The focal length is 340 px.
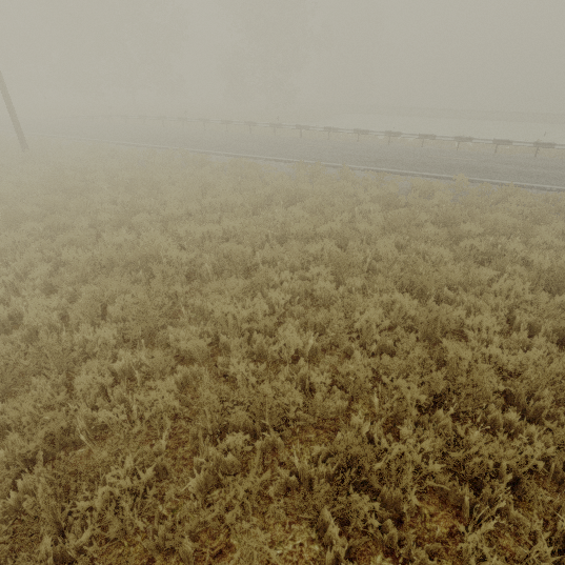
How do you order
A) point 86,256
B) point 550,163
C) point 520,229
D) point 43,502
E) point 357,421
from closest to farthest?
point 43,502 < point 357,421 < point 86,256 < point 520,229 < point 550,163

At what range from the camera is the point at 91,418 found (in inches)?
157

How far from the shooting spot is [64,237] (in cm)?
769

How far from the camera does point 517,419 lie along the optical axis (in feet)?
12.9

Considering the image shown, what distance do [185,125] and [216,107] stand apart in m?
19.3

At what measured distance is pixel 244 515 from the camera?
3154mm

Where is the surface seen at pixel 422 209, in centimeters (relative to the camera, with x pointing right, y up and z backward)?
(424, 221, -995)

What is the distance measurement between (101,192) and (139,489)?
35.0ft

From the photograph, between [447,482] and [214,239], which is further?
[214,239]

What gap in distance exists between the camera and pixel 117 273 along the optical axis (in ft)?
21.9

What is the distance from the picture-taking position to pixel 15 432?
3904 millimetres

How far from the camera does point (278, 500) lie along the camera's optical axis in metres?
3.45

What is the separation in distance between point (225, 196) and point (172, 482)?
802cm

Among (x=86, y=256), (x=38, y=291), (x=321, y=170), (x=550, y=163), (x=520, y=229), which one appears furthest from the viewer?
(x=550, y=163)

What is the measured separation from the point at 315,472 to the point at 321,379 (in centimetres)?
107

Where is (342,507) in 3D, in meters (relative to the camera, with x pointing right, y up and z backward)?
(0.56, -2.07, -3.18)

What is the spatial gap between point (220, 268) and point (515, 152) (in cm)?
2092

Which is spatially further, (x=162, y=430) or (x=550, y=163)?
(x=550, y=163)

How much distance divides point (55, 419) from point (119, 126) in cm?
2753

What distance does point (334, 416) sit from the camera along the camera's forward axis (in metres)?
4.09

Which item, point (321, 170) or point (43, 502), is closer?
point (43, 502)
